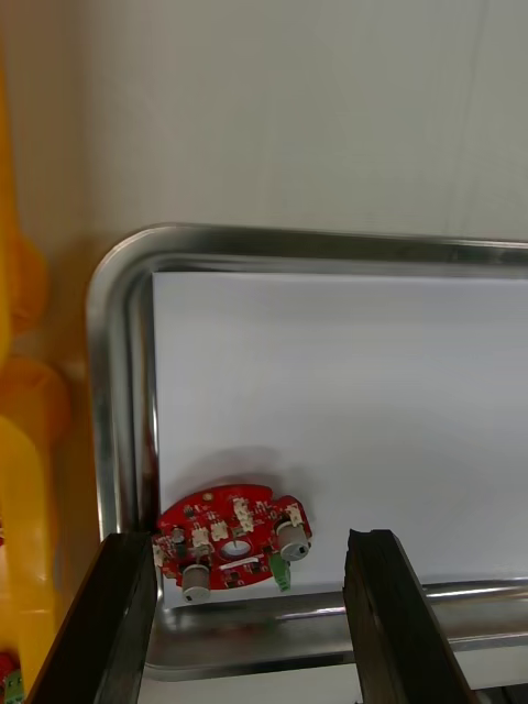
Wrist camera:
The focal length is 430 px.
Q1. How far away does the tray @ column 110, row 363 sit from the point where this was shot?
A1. 19.1 cm

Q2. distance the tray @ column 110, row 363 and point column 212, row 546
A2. 12.7 cm

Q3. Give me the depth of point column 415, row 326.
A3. 23.3 cm

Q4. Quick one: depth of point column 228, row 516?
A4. 23.5 cm

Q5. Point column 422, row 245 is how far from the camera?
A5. 19.3 cm

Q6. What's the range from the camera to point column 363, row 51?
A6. 19.1 cm

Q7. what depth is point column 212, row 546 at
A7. 24.6 cm

